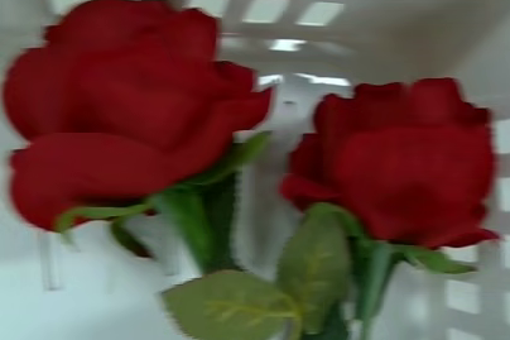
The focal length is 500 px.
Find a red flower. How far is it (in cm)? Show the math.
Position in the image: (112, 99)
Endpoints: (77, 8), (161, 189)
Apparent span = √((161 − 77)² + (189 − 8)²) = 200 px
Actual span ≈ 5.9 cm
Depth = focal length × actual span / apparent span = 500 × 5.9 / 200 = 14.8 cm
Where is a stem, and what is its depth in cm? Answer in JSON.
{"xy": [381, 257], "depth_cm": 19.5}
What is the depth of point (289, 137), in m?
0.232
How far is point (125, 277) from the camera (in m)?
0.207
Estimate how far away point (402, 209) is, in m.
0.179
